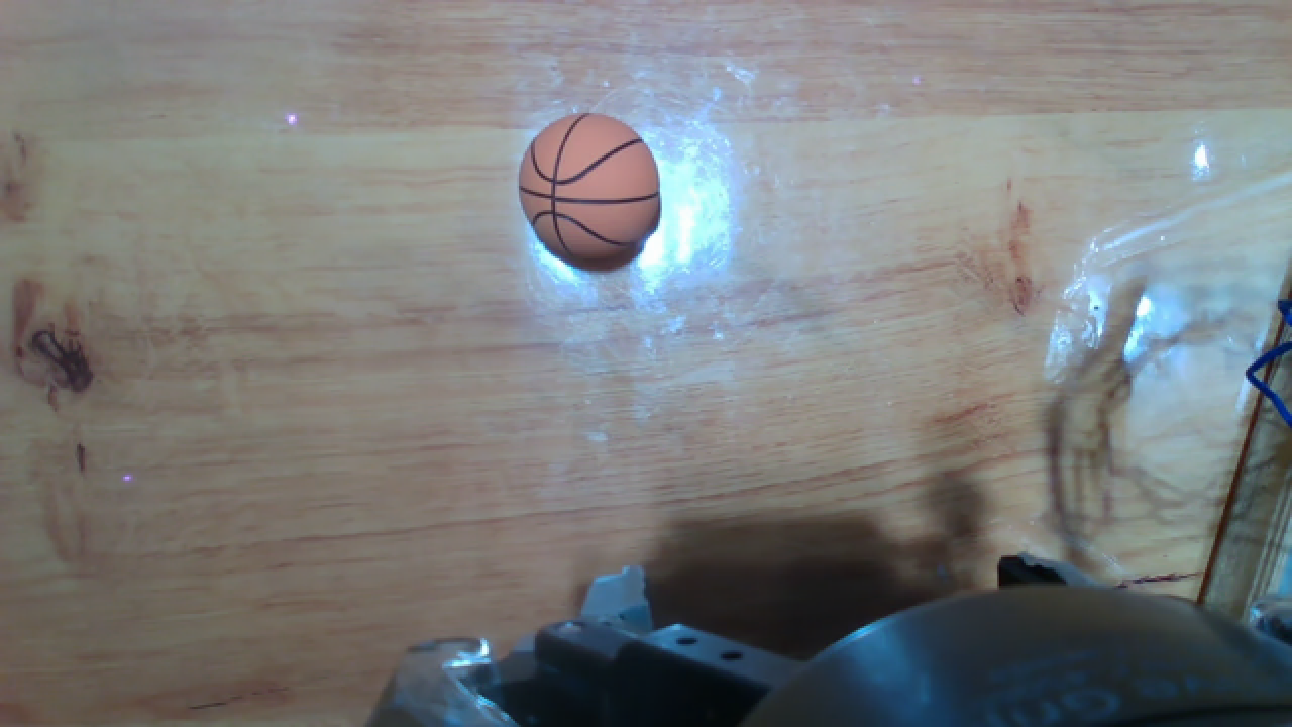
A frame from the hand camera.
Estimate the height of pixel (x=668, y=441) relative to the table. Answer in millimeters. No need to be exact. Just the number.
0
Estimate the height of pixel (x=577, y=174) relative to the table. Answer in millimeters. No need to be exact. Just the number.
58
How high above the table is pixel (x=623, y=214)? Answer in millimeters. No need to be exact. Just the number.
50
